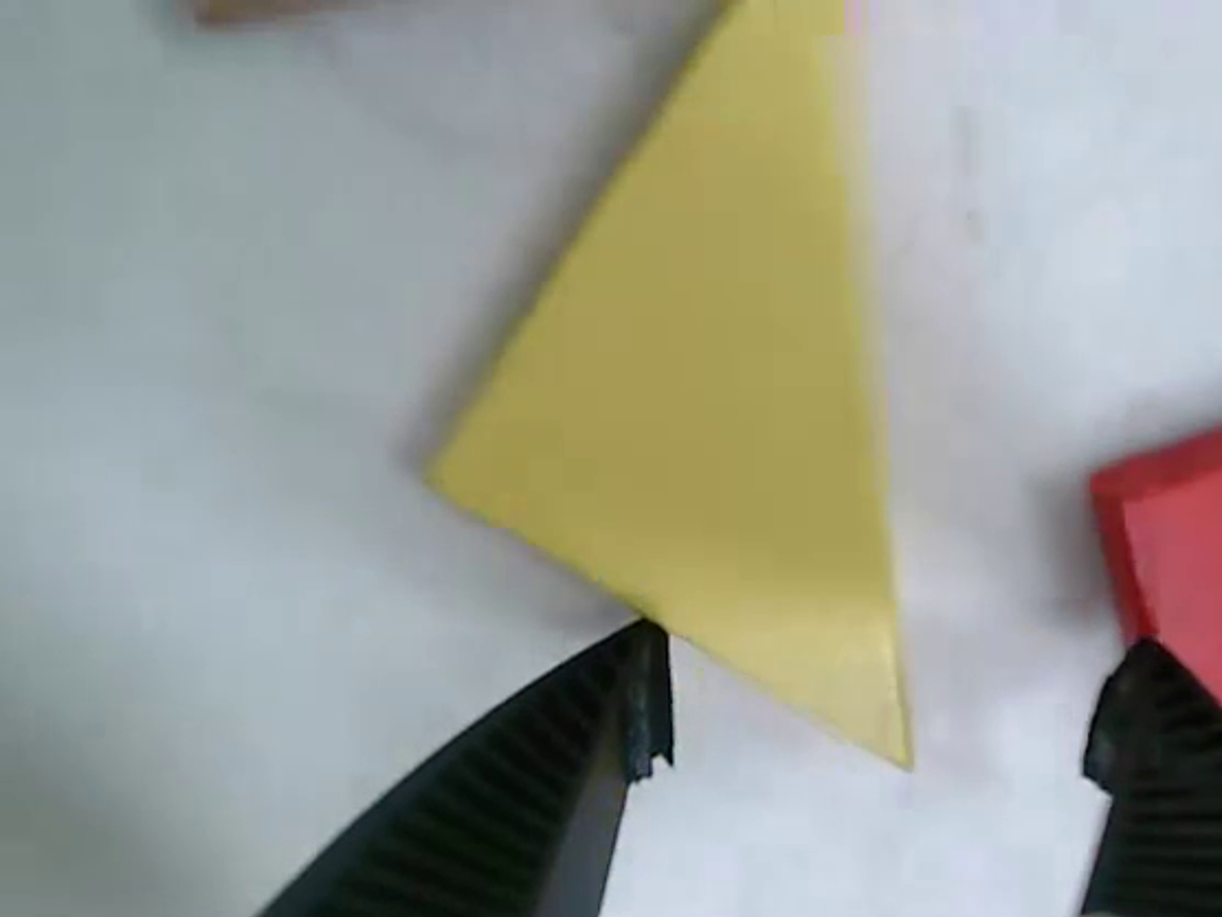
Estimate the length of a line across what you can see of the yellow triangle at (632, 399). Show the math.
True span ≈ 4.5 cm
Opposite edges: (456, 415), (872, 379)
Span in the image = √((872 - 456)² + (415 - 379)²) = 418 px
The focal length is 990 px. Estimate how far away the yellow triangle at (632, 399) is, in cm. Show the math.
Distance from the camera = focal length · true span / span in the image = 990 · 4.5 / 418 = 10.7 cm
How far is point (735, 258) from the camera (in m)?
0.100
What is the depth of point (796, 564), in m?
0.114
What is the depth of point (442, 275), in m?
0.103
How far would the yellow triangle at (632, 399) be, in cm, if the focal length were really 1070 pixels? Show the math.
Distance from the camera = focal length · true span / span in the image = 1070 · 4.5 / 418 = 11.5 cm
